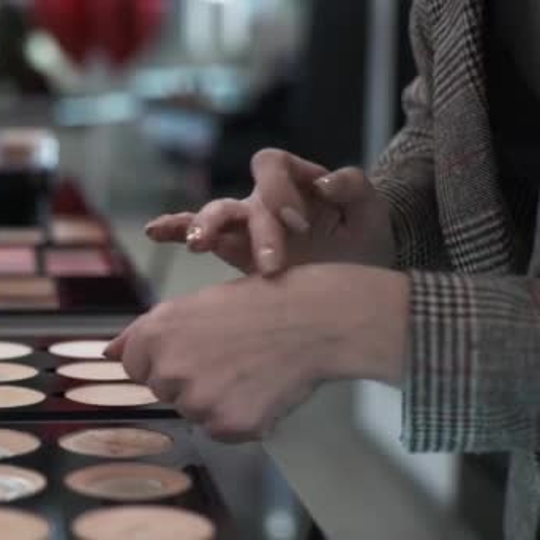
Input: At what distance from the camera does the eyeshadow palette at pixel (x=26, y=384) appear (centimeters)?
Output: Roughly 86.8 centimeters.
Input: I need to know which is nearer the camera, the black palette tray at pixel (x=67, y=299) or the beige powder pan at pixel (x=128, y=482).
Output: The beige powder pan.
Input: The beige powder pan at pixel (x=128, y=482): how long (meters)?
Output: Roughly 0.049 meters.
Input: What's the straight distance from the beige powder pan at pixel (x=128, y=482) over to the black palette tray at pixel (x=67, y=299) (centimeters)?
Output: Roughly 32.2 centimeters.
